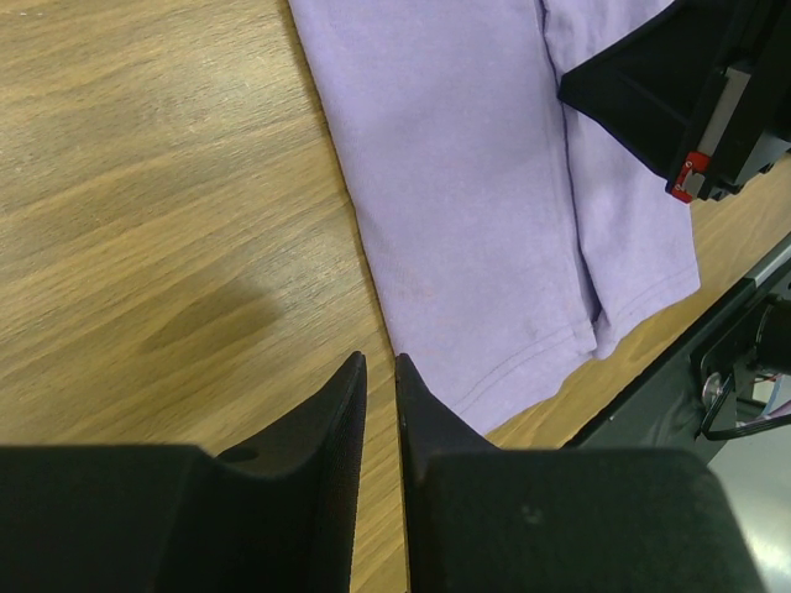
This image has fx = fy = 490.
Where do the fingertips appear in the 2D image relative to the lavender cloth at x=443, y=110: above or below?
Below
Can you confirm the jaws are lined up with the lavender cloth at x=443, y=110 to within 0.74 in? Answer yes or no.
No
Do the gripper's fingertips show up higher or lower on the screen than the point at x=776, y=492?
Higher
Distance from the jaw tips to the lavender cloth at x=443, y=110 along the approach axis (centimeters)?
Around 11.4 cm
